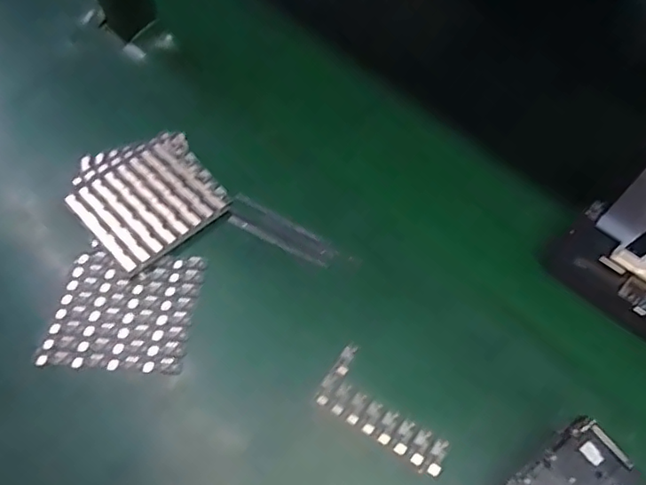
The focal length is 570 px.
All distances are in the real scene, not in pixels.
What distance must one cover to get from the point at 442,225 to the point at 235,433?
22.9 cm

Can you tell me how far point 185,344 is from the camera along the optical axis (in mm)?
416

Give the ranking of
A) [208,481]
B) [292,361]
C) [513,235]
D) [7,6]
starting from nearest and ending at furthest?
1. [208,481]
2. [292,361]
3. [513,235]
4. [7,6]

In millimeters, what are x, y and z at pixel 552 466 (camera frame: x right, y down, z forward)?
(132, 129, 323)

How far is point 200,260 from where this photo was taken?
45.5cm

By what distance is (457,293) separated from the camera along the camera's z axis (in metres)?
0.433

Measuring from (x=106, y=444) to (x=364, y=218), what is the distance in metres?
0.253

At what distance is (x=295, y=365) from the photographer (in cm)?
40.2

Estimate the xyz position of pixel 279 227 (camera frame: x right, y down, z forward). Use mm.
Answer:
(-36, -12, 475)

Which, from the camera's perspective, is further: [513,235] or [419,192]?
[419,192]

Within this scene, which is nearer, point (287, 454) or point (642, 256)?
point (287, 454)

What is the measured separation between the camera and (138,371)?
409 millimetres

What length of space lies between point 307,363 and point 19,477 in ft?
0.628

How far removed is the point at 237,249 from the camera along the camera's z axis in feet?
1.496

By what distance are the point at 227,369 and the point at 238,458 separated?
0.198 feet

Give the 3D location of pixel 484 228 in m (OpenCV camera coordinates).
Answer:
(0.134, -0.011, 0.466)

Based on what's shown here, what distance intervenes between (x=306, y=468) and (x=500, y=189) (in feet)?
0.932

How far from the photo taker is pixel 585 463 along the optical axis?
0.324 meters

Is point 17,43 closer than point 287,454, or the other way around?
point 287,454

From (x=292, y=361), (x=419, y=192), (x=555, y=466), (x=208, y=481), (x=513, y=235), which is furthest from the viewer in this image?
(x=419, y=192)

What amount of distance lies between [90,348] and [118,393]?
4.2cm

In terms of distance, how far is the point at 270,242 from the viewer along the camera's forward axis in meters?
0.460

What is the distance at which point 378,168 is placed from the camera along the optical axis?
516 mm
